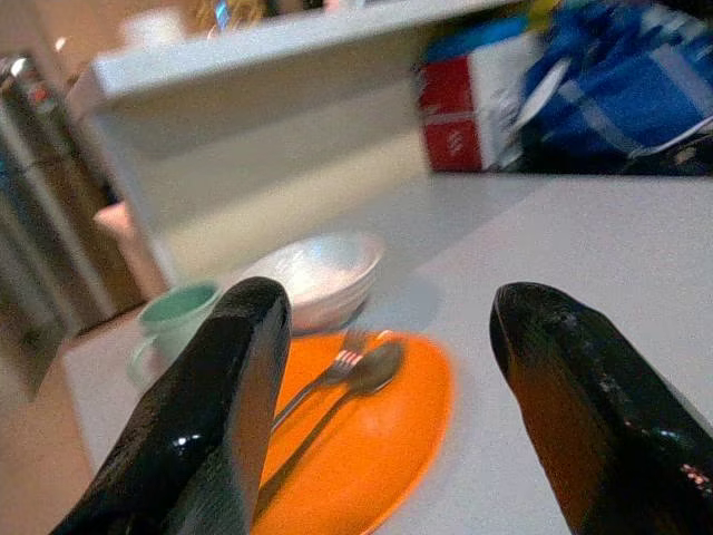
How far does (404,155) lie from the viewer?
3.188ft

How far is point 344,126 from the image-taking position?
0.869m

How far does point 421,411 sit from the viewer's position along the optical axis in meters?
0.307

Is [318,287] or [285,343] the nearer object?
[285,343]

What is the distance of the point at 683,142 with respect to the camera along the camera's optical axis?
2.375ft

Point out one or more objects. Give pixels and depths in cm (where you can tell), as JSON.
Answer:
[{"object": "white counter", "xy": [265, 42]}, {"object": "pale green mug", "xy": [174, 318]}, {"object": "spoon", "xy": [375, 366], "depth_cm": 36.1}, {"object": "fork", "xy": [335, 366], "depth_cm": 37.8}]

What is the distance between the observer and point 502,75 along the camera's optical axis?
2.896 ft

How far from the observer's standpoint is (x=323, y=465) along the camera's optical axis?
298mm

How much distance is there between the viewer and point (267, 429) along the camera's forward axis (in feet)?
0.270

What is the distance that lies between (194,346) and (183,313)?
0.423 metres

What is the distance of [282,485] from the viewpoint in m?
0.292

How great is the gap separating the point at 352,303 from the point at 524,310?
13.97 inches

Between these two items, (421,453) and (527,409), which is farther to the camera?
(421,453)

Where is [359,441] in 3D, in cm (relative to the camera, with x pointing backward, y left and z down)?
(-30.7, -0.2, 12.3)

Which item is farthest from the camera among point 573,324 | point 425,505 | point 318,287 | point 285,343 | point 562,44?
point 562,44

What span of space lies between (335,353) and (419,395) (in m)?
0.099

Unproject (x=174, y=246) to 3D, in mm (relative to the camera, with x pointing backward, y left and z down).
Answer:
(-712, 286, -23)

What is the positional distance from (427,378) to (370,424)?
52mm
